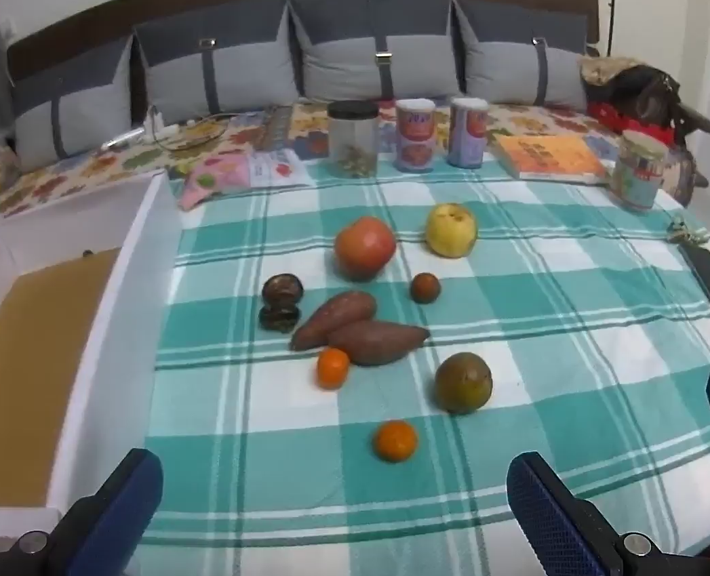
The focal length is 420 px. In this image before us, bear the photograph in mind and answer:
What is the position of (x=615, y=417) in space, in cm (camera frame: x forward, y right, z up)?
(31.2, 23.7, -10.9)

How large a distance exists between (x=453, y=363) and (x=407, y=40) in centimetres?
131.6

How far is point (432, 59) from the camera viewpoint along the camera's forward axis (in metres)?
1.31

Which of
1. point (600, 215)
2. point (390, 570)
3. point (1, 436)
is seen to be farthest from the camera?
point (600, 215)

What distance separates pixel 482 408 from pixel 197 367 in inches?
10.40

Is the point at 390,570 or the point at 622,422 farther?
the point at 622,422

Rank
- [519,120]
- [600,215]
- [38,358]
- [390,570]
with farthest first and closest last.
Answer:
[519,120]
[600,215]
[38,358]
[390,570]

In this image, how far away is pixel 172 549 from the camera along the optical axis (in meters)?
0.24

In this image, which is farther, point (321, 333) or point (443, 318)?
point (443, 318)

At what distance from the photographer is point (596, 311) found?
418 millimetres

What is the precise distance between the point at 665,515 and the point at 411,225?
45.0cm

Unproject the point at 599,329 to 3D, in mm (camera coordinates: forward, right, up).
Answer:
(397, 264, -38)

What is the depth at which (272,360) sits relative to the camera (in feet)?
1.25

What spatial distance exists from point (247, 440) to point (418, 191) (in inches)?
18.08

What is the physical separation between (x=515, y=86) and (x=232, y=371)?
57.32 inches

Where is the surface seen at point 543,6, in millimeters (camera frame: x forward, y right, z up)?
(1311, 781, 1180)

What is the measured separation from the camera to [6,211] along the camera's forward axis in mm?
964

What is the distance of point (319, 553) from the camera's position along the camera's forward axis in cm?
24.2

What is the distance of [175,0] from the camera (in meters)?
1.19

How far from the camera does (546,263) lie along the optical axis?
0.49 metres

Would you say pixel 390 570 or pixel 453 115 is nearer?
pixel 390 570

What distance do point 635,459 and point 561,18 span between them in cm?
167.2

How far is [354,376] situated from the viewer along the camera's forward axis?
36.4 centimetres
